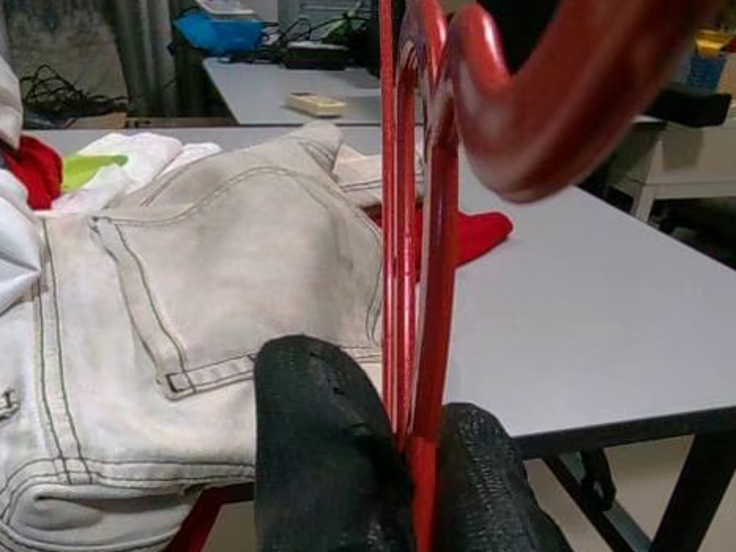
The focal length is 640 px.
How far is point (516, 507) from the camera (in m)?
0.068
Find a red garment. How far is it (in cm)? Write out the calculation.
Location: (35, 163)
Edges: (21, 140), (54, 197)
Apparent size = √((54 − 21)² + (197 − 140)²) = 66 px
Physical size ≈ 4.6 cm
Depth = focal length × physical size ÷ apparent size = 640 × 4.6 ÷ 66 = 44.6 cm
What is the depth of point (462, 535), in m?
0.066
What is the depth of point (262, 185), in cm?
35.3
